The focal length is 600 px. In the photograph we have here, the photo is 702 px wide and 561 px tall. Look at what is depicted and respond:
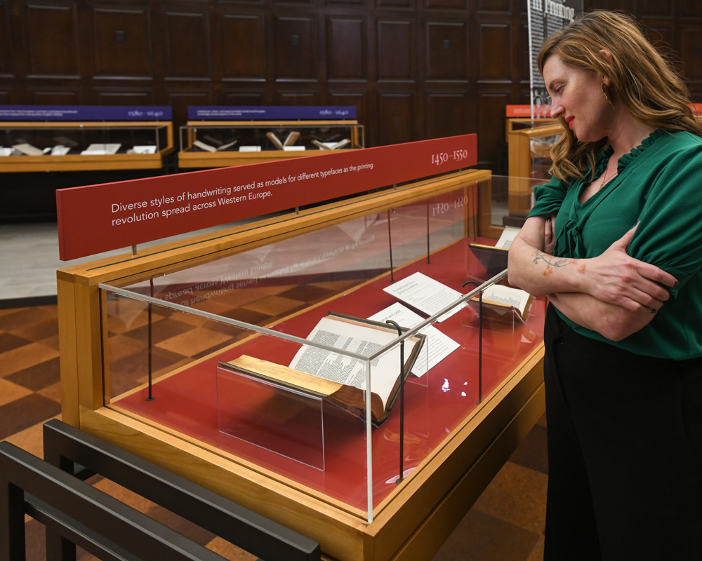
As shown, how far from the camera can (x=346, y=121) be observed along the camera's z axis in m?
7.42

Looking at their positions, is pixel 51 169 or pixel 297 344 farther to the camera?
pixel 51 169

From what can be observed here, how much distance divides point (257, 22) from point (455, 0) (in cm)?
277

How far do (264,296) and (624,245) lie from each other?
1.08 metres

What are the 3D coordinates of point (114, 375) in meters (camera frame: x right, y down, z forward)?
(-0.59, 0.24, 1.49)

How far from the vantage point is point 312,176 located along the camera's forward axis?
2332 mm

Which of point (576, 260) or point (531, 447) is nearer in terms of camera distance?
point (576, 260)

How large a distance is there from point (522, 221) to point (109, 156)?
16.3 feet

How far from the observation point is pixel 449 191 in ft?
10.1

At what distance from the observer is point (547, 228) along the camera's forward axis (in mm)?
1320

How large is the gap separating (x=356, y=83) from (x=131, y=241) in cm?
720

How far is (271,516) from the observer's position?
46.6 inches

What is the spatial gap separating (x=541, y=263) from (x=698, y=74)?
10.0 metres

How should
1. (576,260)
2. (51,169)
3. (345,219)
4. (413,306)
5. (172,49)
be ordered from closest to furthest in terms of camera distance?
(576,260) < (413,306) < (345,219) < (51,169) < (172,49)

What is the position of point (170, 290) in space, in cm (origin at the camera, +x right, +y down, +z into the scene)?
(-48, 3, 159)

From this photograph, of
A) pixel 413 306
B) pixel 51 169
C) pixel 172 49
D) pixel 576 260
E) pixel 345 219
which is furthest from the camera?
pixel 172 49

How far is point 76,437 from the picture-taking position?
143cm

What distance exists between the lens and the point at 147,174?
24.7 ft

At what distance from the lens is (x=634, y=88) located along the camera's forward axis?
109 cm

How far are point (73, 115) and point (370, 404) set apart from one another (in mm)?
7220

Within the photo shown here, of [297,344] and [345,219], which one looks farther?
[345,219]

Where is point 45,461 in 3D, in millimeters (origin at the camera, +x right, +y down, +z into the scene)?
(-701, 417, 1379)

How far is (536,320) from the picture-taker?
2139 millimetres
